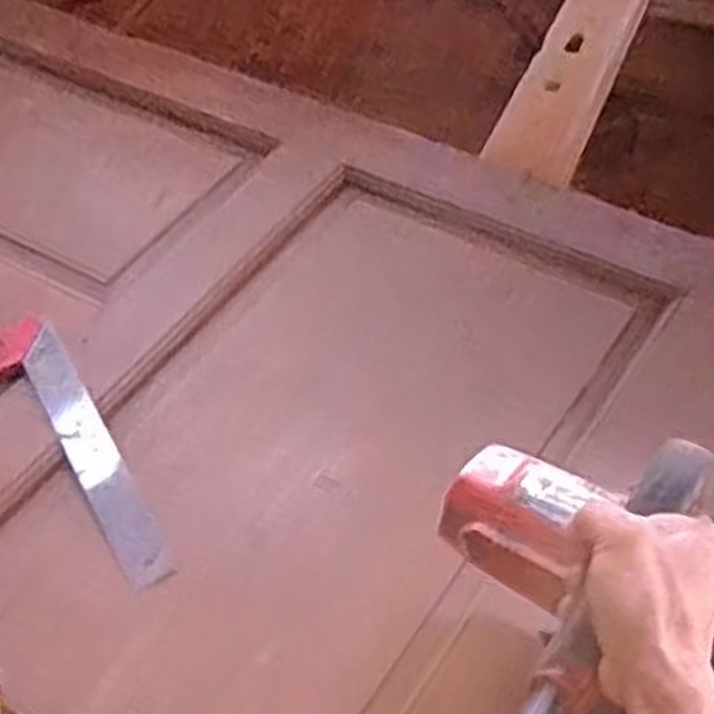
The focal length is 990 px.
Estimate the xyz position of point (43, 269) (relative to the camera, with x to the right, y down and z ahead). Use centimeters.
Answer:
(-29.5, -7.9, 96.4)

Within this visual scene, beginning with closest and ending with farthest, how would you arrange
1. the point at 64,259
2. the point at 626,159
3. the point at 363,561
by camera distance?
the point at 363,561
the point at 64,259
the point at 626,159

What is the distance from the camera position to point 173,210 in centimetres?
103.0

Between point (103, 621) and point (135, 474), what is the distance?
0.133 meters

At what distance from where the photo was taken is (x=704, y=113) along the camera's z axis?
1543 millimetres

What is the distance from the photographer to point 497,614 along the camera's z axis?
69.1 cm

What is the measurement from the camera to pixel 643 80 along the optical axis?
1566mm

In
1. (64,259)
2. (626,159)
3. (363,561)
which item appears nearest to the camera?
(363,561)

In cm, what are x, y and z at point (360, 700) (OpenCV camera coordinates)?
(0.3, 23.8, 66.2)

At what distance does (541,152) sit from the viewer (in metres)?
1.099

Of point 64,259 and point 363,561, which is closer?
point 363,561

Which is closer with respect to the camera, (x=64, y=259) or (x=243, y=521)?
(x=243, y=521)

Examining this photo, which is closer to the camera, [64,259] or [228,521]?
[228,521]

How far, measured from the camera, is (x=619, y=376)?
840 mm

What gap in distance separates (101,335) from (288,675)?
0.378 m

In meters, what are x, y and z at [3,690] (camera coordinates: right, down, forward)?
(-0.248, 0.235, 0.681)

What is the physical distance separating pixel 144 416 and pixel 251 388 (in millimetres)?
93

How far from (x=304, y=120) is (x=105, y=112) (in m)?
0.231

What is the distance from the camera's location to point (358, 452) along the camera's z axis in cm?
81.4

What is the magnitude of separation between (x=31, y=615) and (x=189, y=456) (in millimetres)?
176

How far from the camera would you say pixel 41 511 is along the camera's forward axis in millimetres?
785

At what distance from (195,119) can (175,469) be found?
1.621 feet

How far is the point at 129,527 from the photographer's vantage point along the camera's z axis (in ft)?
2.530
